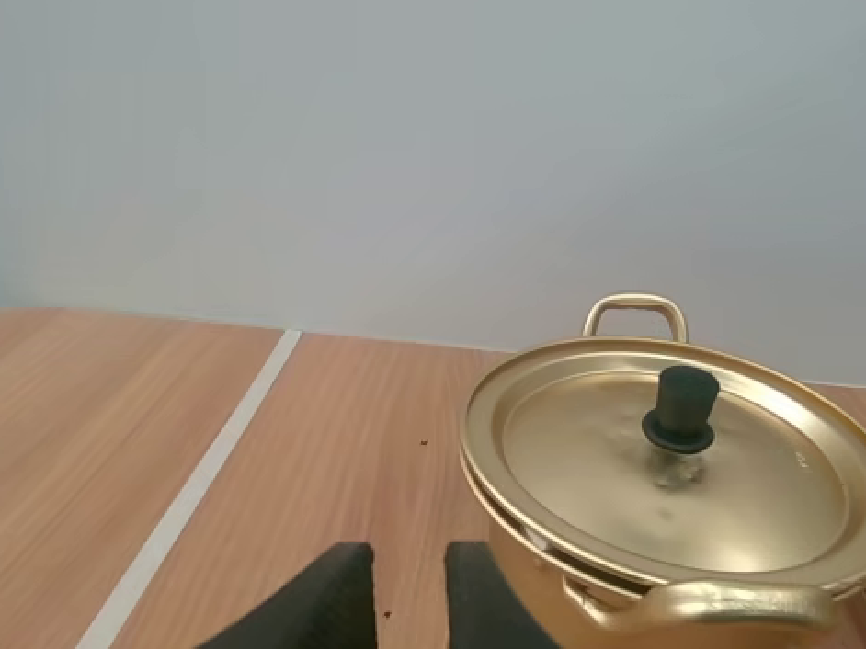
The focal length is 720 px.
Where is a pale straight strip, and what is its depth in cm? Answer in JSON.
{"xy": [182, 508], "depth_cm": 33.3}
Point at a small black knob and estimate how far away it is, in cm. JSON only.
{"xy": [681, 409], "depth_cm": 26.6}
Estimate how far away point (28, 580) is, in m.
0.289
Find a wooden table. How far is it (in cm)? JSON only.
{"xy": [54, 432], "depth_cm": 37.5}
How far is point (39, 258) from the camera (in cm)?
48.1
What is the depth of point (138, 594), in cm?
28.7
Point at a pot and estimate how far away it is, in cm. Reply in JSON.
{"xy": [695, 644], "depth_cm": 23.2}
